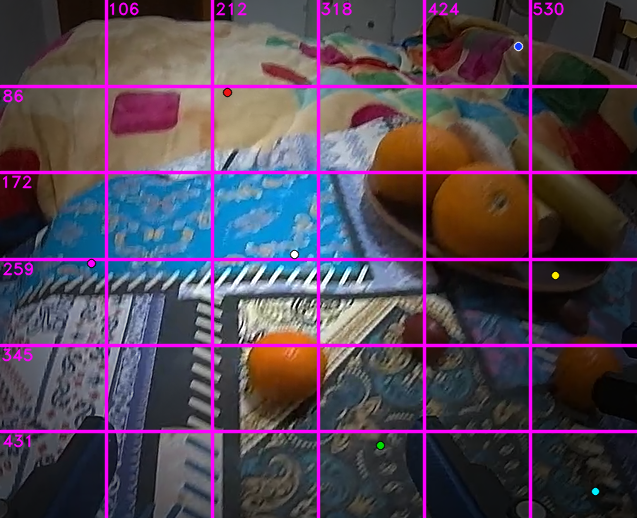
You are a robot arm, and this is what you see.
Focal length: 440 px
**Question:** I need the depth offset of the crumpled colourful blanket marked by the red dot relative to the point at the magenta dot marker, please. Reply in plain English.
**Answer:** Subtracting the depth of the point at the magenta dot marker from that of the crumpled colourful blanket marked by the red dot gives 30.5 cm.

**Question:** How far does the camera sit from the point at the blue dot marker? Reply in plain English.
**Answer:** In camera coordinates, the point at the blue dot marker has a depth of 78.6 cm.

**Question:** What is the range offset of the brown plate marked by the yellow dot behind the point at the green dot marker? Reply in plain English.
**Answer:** In this image, the brown plate marked by the yellow dot is behind the point at the green dot marker by roughly 9.3 cm.

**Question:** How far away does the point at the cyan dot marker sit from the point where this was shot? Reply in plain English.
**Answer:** The camera is separated from the point at the cyan dot marker by 14.6 cm.

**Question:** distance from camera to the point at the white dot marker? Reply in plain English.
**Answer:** The range from the camera to the point at the white dot marker is 26.2 cm.

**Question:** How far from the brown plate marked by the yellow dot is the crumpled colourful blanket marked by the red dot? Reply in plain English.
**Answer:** As the crow flies, the crumpled colourful blanket marked by the red dot to the brown plate marked by the yellow dot is 46.0 cm.

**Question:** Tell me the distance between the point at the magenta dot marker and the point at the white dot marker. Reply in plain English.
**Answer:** In the real scene, the point at the magenta dot marker and the point at the white dot marker are separated by 12.6 cm, point to point.

